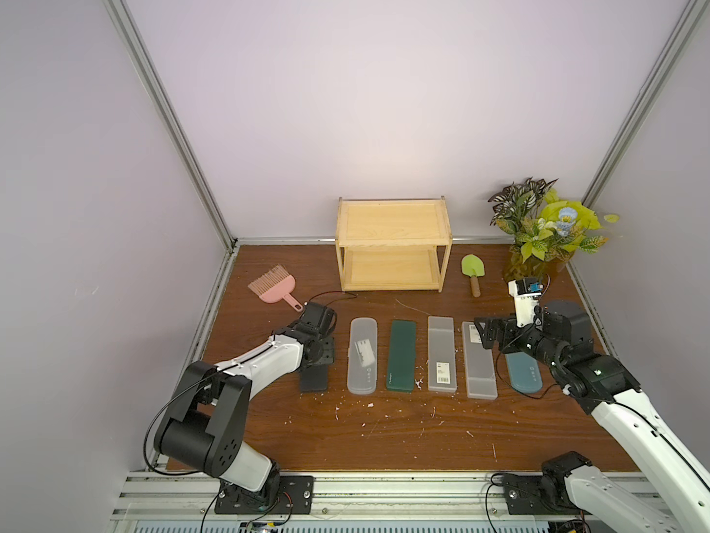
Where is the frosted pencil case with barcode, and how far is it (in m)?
(441, 329), 0.988 m
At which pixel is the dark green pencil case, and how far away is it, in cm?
(401, 372), 90.4 cm
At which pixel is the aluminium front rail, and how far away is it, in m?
(415, 498), 0.762 m
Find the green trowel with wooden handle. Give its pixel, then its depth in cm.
(472, 266), 115.7 cm
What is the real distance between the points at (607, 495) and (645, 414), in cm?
19.1
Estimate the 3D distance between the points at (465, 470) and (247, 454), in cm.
47.8
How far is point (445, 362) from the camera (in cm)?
90.8
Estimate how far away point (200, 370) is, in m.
0.477
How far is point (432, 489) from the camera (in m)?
0.764
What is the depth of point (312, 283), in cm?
111.7
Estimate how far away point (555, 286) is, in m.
1.078
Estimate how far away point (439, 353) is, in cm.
94.2
